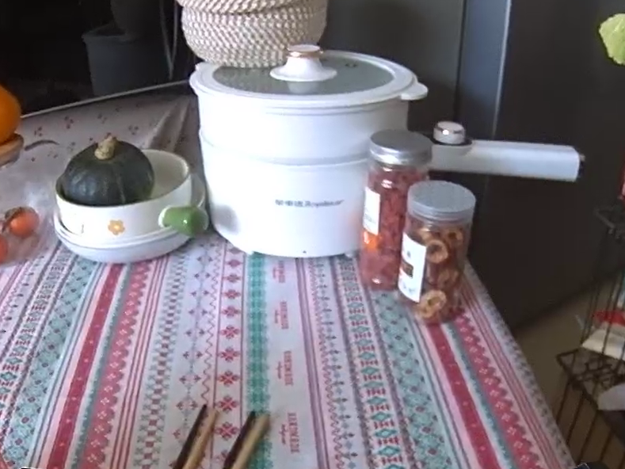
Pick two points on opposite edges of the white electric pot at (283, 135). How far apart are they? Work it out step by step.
True size ≈ 22.0 cm
Edges: (302, 46), (333, 254)
Apparent size = √((333 - 302)² + (254 - 46)²) = 210 px
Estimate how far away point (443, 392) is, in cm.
45.9
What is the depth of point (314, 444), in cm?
41.3
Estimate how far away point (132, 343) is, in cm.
50.1
